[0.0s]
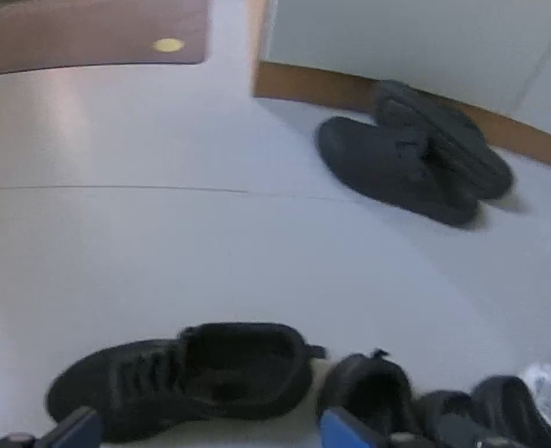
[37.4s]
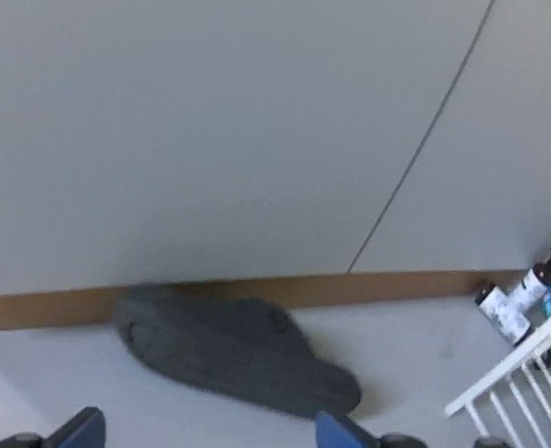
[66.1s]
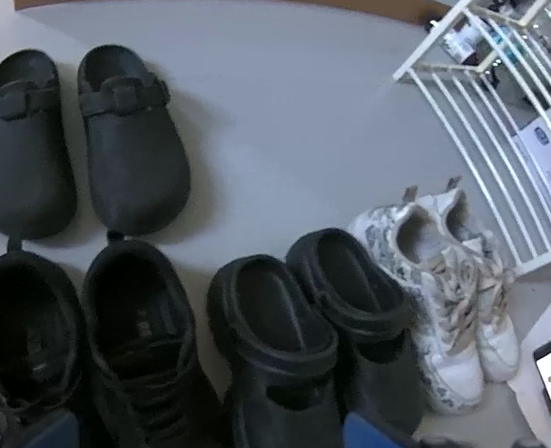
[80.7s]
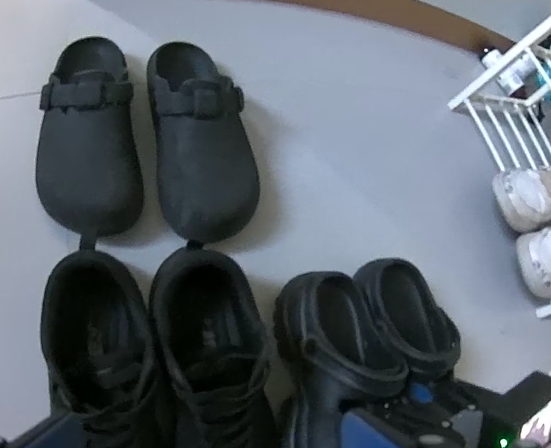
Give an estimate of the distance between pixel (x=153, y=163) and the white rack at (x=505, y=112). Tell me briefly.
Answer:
Straight line: 0.710 metres.
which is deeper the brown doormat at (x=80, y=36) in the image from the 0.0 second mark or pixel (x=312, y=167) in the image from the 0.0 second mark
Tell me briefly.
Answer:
Probably the brown doormat at (x=80, y=36) in the image from the 0.0 second mark.
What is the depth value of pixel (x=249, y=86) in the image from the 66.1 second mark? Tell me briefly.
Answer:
It's 0.637 metres away.
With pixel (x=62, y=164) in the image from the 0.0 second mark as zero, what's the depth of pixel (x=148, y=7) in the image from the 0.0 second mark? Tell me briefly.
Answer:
Roughly 0.309 metres.
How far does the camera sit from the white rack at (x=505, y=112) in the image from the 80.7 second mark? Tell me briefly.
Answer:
About 0.790 metres from the camera.
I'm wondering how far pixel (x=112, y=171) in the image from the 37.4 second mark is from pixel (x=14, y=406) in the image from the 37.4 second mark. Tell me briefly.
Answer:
About 0.264 metres, straight-line.
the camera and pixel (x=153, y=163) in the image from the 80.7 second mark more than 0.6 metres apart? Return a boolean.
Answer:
False
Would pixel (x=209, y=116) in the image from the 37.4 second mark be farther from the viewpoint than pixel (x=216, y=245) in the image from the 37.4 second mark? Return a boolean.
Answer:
False
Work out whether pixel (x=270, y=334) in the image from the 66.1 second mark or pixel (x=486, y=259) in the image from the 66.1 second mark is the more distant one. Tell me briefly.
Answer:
The farther one is pixel (x=486, y=259) in the image from the 66.1 second mark.
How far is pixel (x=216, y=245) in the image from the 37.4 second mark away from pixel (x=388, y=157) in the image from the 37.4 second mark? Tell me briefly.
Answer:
Looks like 0.219 metres.
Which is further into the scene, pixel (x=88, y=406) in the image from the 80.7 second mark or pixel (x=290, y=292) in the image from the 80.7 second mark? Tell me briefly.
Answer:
Pixel (x=290, y=292) in the image from the 80.7 second mark is further.
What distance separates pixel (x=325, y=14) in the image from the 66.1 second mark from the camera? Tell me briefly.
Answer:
Its depth is about 0.801 metres.
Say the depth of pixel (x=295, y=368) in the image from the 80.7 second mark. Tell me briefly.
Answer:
Roughly 0.407 metres.
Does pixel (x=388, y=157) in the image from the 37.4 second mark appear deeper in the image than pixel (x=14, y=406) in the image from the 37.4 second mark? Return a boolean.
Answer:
True
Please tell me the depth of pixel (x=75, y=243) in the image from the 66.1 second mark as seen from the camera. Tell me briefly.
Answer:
Close to 0.446 metres.
